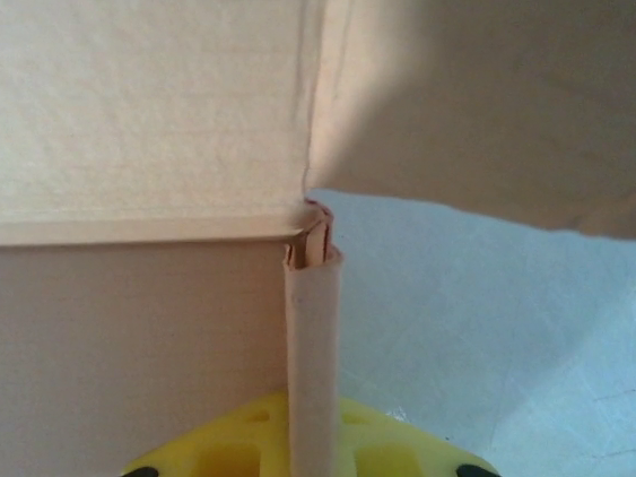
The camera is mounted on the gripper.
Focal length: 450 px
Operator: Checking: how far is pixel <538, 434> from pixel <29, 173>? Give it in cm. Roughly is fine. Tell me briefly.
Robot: Estimated: 13 cm.
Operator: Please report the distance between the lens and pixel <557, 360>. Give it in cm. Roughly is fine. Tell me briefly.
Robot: It's roughly 10 cm from the lens.
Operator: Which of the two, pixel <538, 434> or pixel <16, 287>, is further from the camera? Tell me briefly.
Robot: Pixel <538, 434>.
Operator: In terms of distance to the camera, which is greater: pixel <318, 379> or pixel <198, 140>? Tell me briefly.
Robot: Pixel <198, 140> is farther.
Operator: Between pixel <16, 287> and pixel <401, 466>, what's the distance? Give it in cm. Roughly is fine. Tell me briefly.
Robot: The distance is about 8 cm.
